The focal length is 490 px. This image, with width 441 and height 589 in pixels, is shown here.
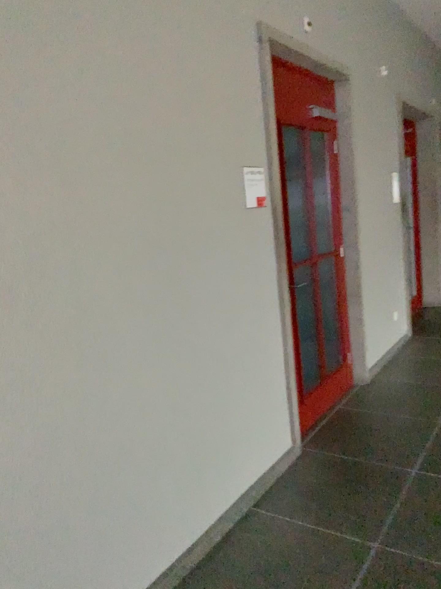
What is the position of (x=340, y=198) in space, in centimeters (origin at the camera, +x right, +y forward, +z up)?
(92, 373, 69)

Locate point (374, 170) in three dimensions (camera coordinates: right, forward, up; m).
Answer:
(1.35, 4.28, 1.03)

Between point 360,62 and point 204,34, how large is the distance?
2.26 metres

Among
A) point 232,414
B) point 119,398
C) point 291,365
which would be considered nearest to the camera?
point 119,398

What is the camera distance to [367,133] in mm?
4141

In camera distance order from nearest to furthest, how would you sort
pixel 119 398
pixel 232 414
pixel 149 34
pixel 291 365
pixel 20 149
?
pixel 20 149, pixel 119 398, pixel 149 34, pixel 232 414, pixel 291 365

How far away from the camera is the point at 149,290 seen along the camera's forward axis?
1935 millimetres

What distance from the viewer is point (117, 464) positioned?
5.88ft

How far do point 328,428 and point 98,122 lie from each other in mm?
2427

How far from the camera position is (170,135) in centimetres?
204

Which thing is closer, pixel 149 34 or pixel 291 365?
pixel 149 34

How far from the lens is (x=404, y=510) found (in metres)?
2.34

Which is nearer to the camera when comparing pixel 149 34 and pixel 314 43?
pixel 149 34

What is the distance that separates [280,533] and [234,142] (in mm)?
1875

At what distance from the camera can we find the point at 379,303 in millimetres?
4363

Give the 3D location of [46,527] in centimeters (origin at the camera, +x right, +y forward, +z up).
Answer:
(-55, 155, -75)

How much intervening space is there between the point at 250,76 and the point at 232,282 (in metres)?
1.10

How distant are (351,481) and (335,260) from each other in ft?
5.57

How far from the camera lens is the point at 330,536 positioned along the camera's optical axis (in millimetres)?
2203

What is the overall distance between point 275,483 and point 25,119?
7.07 ft

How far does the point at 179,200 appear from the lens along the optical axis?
2092mm

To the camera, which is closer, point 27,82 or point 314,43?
point 27,82

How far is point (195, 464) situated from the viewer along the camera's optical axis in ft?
7.19
